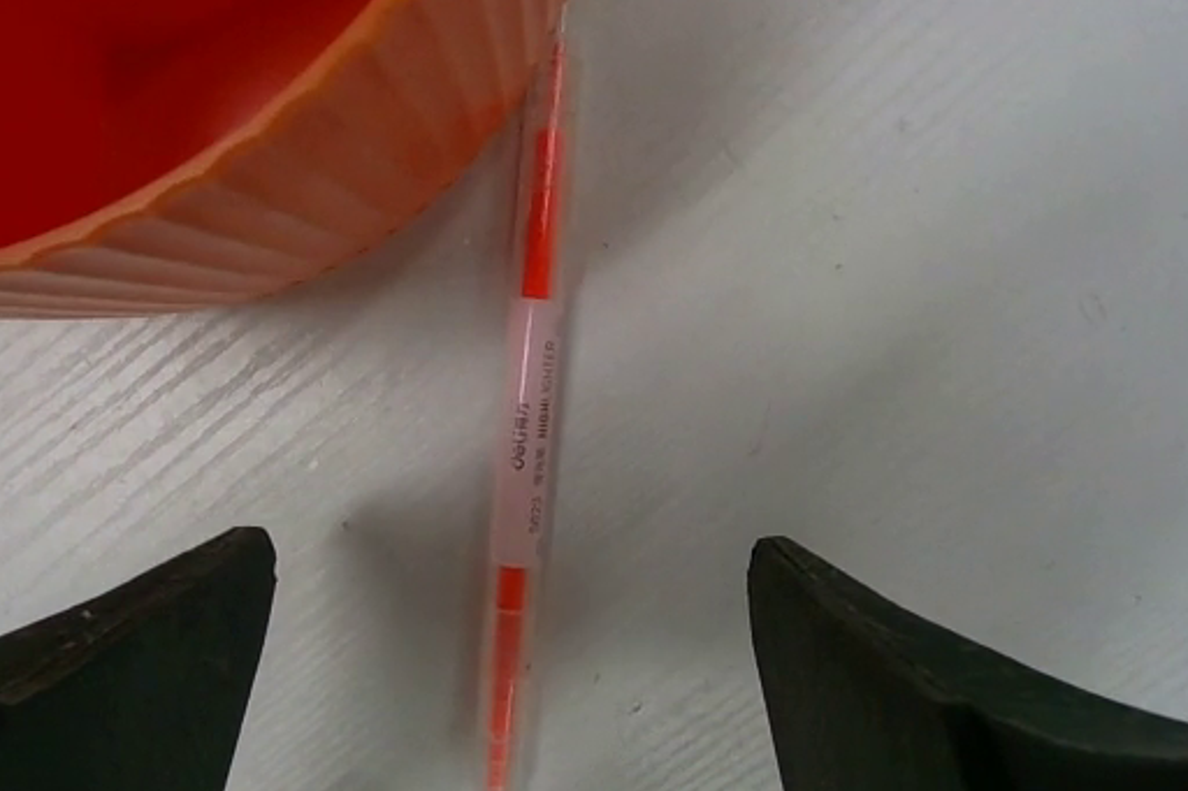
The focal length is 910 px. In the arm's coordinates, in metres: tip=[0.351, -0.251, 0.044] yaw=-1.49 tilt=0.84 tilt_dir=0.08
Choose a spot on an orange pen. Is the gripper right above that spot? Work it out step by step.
Orange pen: pixel (527, 430)
Going straight down, the gripper lands at: (508, 534)
Offset right in the picture ≈ 0.004 m
Offset up in the picture ≈ 0.019 m
Picture right, in the arm's axes = (cos(yaw), sin(yaw)) = (cos(-1.49), sin(-1.49)) = (0.081, -0.997)
Picture up, in the arm's axes = (-sin(yaw), cos(yaw)) = (0.997, 0.081)
Move = offset right × picture right + offset up × picture up = 0.004 × (0.081, -0.997) + 0.019 × (0.997, 0.081) = (0.019, -0.002) m
New position = tip + move = (0.351, -0.251) + (0.019, -0.002) = (0.370, -0.253) m
Distance to move = √(0.019² + (-0.002)²) = 0.019 m
Lined up (within 0.02 m)? 0.019 < 0.02, so yes
